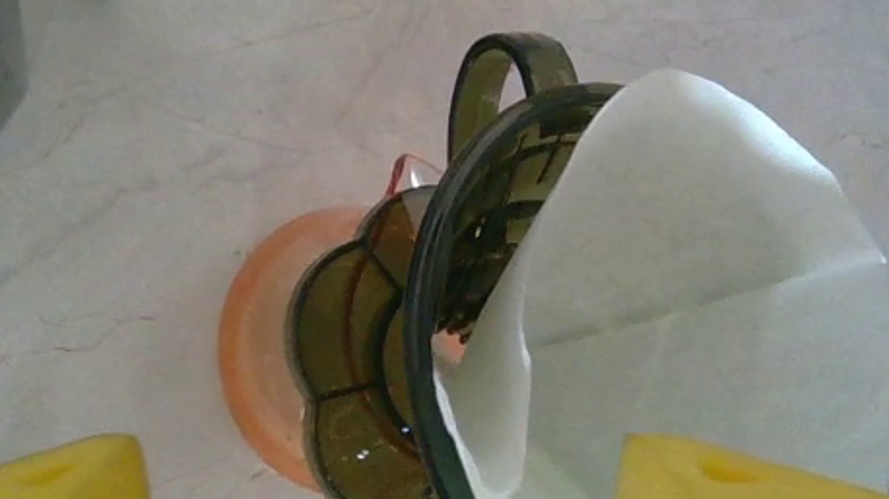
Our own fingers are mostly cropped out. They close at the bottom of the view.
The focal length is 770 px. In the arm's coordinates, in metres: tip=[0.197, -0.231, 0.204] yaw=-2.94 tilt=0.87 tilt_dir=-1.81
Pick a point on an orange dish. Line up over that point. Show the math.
Orange dish: pixel (255, 350)
Where the gripper would land: (127, 448)
Gap right in the image ≈ 0.040 m
Gap up in the image ≈ 0.033 m
Image right, in the arm's axes = (cos(yaw), sin(yaw)) = (cos(-2.94), sin(-2.94)) = (-0.980, -0.200)
Image up, in the arm's axes = (-sin(yaw), cos(yaw)) = (0.200, -0.980)
Move = gap right × image right + gap up × image up = 0.040 × (-0.980, -0.200) + 0.033 × (0.200, -0.980) = (-0.033, -0.040) m
New position = tip + move = (0.197, -0.231) + (-0.033, -0.040) = (0.164, -0.271) m
Length of the move = √((-0.033)² + (-0.040)²) = 0.052 m
Lined up to begin with (within 0.02 m)? 0.052 ≥ 0.02, so no
